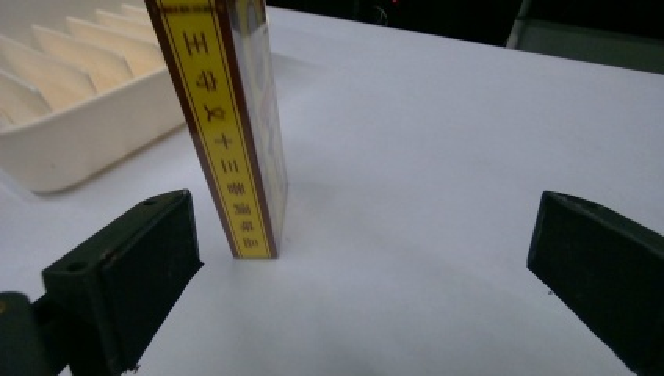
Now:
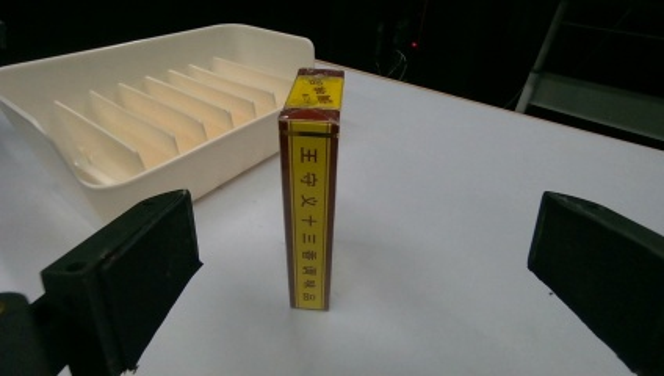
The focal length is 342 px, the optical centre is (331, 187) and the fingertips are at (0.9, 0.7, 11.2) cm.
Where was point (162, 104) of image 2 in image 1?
[82, 43]
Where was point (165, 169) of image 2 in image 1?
[79, 111]
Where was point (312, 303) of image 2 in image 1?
[256, 250]
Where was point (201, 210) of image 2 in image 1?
[139, 162]
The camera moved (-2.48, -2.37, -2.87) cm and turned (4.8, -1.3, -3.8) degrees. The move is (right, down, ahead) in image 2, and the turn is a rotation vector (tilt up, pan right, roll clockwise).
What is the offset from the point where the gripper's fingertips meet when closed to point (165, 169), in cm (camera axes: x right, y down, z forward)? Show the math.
Match in image 1: (79, 111)
Lens distortion: small
Corrected for the turn = (79, 111) rotated by (-4.8, 1.3, 3.8) degrees = (99, 126)
Disparity in x = 99 - 165 = -66 px
Pixels from centre = 99 - 331 = -232 px
Depth = (focal length * move right - pixels from centre * move ahead) / disparity = (342 * (-2.48) - (-232) * (-2.87)) / (-66) = (-848.16 - 665.84) / (-66) = -1514 / (-66) = 22.9 cm
Right of the camera = (x - centre x) * depth / focal length = (165 - 331) * 22.9 / 342 = -11.1 cm
Down from the camera = (y - centre y) * depth / focal length = (169 - 187) * 22.9 / 342 = -1.2 cm
From the fingertips = (right, down, depth) - fingertips = (-11.1, -1.2, 22.9) - (0.9, 0.7, 11.2) = (-12.0, -1.9, 11.7) cm
Would the fingertips close on that exact spot? no
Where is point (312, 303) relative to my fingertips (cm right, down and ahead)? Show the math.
Match in image 1: (256, 250)
Lens distortion: small
Corrected for the turn = (256, 250) rotated by (-4.8, 1.3, 3.8) degrees = (258, 275)
Disparity in x = 258 - 312 = -54 px
Pixels from centre = 258 - 331 = -73 px
Depth = (focal length * move right - pixels from centre * move ahead) / disparity = (342 * (-2.48) - (-73) * (-2.87)) / (-54) = (-848.16 - 209.51) / (-54) = -1057.67 / (-54) = 19.6 cm
Right of the camera = (x - centre x) * depth / focal length = (312 - 331) * 19.6 / 342 = -1.1 cm
Down from the camera = (y - centre y) * depth / focal length = (303 - 187) * 19.6 / 342 = 6.6 cm
From the fingertips = (right, down, depth) - fingertips = (-1.1, 6.6, 19.6) - (0.9, 0.7, 11.2) = (-2.0, 5.9, 8.4) cm
Would the fingertips close on that exact spot? no
